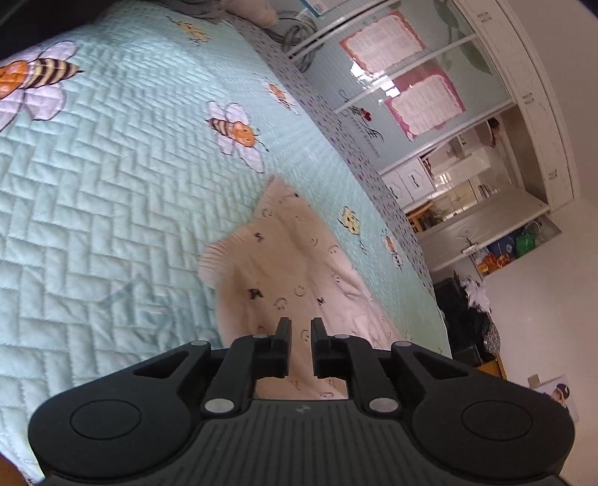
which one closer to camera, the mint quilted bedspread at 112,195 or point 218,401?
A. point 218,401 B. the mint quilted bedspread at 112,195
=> A
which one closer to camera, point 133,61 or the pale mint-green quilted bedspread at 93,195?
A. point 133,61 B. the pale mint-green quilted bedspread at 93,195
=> B
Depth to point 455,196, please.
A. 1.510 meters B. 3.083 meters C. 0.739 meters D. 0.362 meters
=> B
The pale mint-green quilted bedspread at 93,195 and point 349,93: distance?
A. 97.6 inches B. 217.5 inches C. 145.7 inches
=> A
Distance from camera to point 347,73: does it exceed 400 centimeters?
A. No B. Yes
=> A
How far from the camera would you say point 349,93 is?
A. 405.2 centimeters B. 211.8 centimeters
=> B
